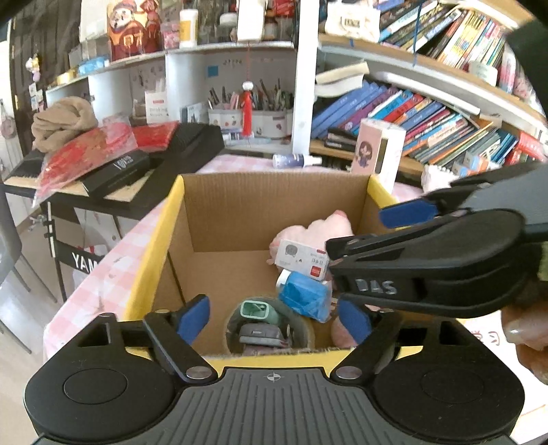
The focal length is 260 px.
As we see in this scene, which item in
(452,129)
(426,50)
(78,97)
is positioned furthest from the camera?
(78,97)

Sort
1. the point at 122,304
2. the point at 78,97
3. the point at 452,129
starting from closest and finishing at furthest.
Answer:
the point at 122,304, the point at 452,129, the point at 78,97

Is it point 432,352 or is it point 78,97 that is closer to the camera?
point 432,352

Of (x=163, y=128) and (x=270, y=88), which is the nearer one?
(x=163, y=128)

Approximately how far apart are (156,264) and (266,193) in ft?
0.535

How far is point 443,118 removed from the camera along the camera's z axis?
519mm

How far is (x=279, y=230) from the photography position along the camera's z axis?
0.335 m

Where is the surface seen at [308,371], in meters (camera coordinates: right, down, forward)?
(0.009, 0.036, 0.060)

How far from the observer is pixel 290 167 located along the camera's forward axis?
0.579 m

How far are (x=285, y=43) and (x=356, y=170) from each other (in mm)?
378

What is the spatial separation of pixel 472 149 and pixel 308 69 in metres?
0.497

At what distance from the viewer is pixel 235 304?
0.282 metres

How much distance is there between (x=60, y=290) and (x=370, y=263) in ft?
4.989

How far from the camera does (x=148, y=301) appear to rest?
0.509 ft

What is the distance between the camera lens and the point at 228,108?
2.429 ft

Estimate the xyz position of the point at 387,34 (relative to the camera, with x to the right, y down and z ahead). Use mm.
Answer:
(265, -478, 418)

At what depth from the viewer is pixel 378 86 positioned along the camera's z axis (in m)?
0.533

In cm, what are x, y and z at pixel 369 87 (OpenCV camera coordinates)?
(24.0, -37.8, 53.9)

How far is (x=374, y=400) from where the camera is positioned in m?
0.048

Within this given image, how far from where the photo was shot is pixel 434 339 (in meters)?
0.067

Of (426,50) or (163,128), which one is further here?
(163,128)

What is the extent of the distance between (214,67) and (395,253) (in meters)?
0.958

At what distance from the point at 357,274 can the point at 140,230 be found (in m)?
0.372
